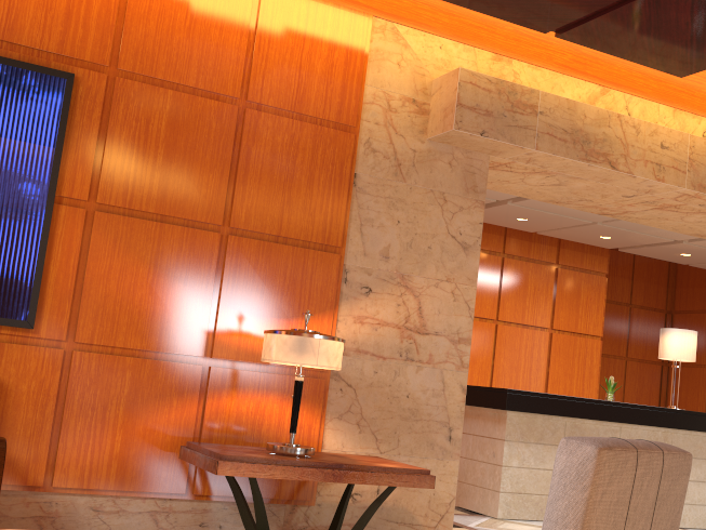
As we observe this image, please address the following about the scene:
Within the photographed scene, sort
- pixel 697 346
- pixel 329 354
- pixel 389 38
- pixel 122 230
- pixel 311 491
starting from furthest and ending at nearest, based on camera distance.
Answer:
pixel 697 346 > pixel 389 38 > pixel 311 491 > pixel 122 230 > pixel 329 354

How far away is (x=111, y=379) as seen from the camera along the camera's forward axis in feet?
18.1

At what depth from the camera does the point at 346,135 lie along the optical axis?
6.23 m

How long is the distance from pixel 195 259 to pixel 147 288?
1.09ft

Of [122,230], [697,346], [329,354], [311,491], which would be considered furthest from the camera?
[697,346]

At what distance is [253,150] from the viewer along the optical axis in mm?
5950

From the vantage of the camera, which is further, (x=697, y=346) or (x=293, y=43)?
(x=697, y=346)

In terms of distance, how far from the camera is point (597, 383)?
11.8 meters

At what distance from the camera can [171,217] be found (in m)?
5.72

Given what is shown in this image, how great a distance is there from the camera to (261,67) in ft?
19.7

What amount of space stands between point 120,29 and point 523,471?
524 cm

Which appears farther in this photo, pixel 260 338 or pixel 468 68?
pixel 468 68

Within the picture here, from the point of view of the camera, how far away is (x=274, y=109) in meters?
6.05

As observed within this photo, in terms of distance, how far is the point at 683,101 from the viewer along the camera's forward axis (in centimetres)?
755

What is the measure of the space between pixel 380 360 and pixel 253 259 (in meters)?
1.09

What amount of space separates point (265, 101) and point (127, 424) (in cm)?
213

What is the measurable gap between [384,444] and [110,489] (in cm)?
176

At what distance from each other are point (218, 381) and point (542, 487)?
13.3 feet

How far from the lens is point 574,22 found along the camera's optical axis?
18.6ft

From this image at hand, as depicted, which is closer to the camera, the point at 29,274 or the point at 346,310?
the point at 29,274

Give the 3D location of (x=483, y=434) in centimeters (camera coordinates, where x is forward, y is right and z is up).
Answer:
(884, 121, -157)

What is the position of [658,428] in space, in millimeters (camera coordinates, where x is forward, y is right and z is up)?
(9260, 2982, -1597)

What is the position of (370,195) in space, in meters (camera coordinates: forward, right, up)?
(6.33, 0.12, 0.46)
